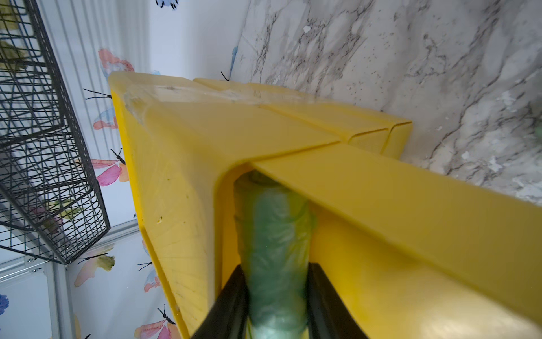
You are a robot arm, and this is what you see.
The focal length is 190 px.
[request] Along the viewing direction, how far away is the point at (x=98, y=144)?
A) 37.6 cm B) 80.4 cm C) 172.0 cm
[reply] A) 37.6 cm
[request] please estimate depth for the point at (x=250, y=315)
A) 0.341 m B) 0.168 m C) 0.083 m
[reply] C) 0.083 m
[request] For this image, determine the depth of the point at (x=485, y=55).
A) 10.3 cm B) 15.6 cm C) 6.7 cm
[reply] B) 15.6 cm
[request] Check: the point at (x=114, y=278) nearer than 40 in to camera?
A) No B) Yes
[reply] B) Yes
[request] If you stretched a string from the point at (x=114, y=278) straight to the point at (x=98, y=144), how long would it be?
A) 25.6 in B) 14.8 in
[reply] B) 14.8 in
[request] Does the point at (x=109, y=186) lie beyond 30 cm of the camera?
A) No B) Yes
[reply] B) Yes
